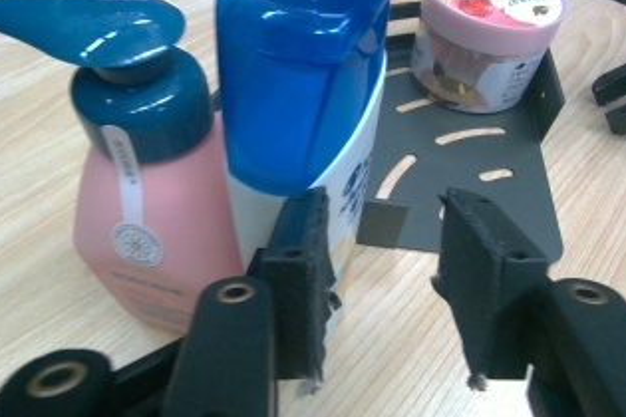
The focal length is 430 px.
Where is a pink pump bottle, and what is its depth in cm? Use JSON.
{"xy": [154, 227], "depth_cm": 13.6}
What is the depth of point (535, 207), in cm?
27.2
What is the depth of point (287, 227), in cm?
8.4
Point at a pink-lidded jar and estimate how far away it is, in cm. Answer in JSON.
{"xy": [493, 12], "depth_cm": 27.4}
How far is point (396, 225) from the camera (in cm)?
23.0
